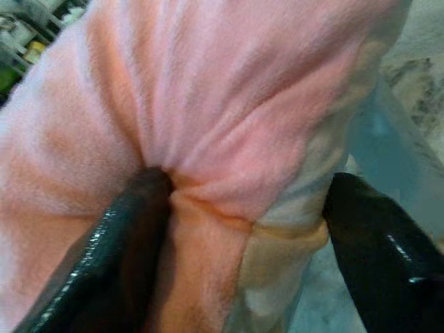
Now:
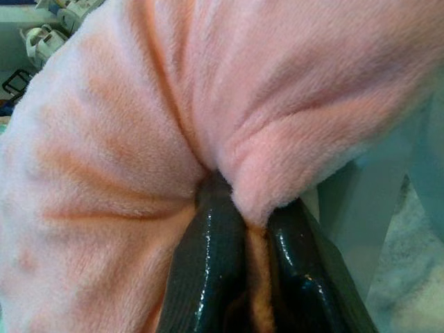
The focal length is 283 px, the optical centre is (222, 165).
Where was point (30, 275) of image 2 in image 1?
out of view
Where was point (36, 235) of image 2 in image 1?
out of view
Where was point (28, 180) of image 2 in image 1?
out of view
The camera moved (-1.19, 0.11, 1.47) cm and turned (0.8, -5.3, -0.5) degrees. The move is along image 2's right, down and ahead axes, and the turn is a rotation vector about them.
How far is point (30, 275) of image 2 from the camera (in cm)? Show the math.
Match in image 1: out of view, so can't triangulate
Depth by eye ≈ 8.8 cm
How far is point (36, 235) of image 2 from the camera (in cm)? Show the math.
Match in image 1: out of view, so can't triangulate
Depth by eye ≈ 8.5 cm
